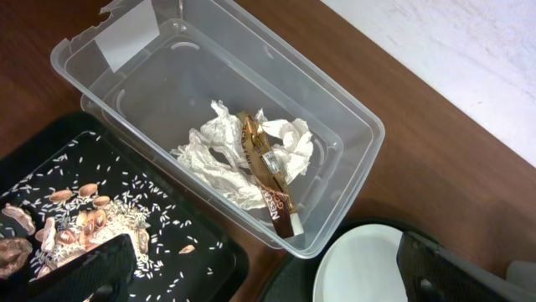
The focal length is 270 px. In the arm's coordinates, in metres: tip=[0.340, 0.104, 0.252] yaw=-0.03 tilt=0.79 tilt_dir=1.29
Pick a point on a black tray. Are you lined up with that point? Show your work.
Black tray: pixel (77, 137)
Where the gripper would land if lowered vertically: (216, 239)
Gap right in the picture: about -0.174 m
Gap up in the picture: about 0.116 m
Picture right, in the arm's axes = (cos(yaw), sin(yaw)) = (cos(-0.03), sin(-0.03)) = (1.000, -0.030)
Picture up, in the arm's axes = (-sin(yaw), cos(yaw)) = (0.030, 1.000)
Move = gap right * picture right + gap up * picture up = -0.174 * (1.000, -0.030) + 0.116 * (0.030, 1.000) = (-0.171, 0.121) m
New position = tip + move = (0.340, 0.104) + (-0.171, 0.121) = (0.169, 0.225) m
Distance to move = sqrt((-0.171)^2 + 0.121^2) = 0.209 m
Lined up (within 0.02 m)? 0.209 >= 0.02, so no
